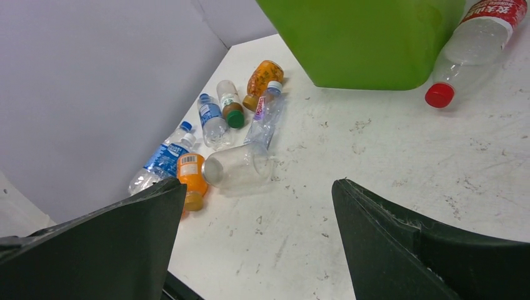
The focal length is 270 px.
Prompt: Would you mind estimating how wide the red cap at <440, 93> is?
(A) 10 mm
(B) 31 mm
(C) 17 mm
Response: (B) 31 mm

Prompt: What's the distance from my viewpoint to the blue label at <210, 110>?
(A) 664 mm
(B) 228 mm
(C) 389 mm
Response: (A) 664 mm

Prompt: what depth is the red cap at <440, 93> at
(A) 671 mm
(B) 2402 mm
(C) 1269 mm
(D) 355 mm
Response: (D) 355 mm

Prompt: I'd like to know the distance between the orange bottle at <190, 162> and the blue label at <210, 110>.
(A) 155 mm
(B) 71 mm
(C) 338 mm
Response: (A) 155 mm

